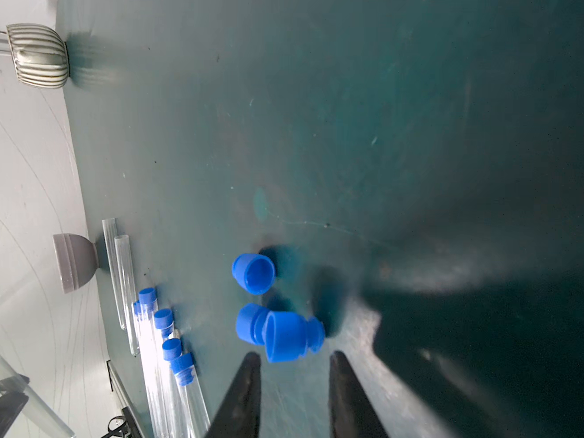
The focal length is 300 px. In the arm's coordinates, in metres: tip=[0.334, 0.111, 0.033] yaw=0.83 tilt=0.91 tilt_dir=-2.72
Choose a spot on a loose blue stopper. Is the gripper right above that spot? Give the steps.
Loose blue stopper: at (291, 337)
Going straight down, the gripper lands at: (340, 341)
Error right in the picture ≈ -0.007 m
Error up in the picture ≈ 0.005 m
Picture right, in the arm's axes = (cos(yaw), sin(yaw)) = (cos(0.83), sin(0.83)) = (0.675, 0.738)
Picture up, in the arm's axes = (-sin(yaw), cos(yaw)) = (-0.738, 0.675)
Move = error right * picture right + error up * picture up = -0.007 * (0.675, 0.738) + 0.005 * (-0.738, 0.675) = (-0.008, -0.002) m
New position = tip + move = (0.334, 0.111) + (-0.008, -0.002) = (0.326, 0.109) m
Distance to move = sqrt((-0.008)^2 + (-0.002)^2) = 0.008 m
Lined up (within 0.02 m)? 0.008 < 0.02, so yes
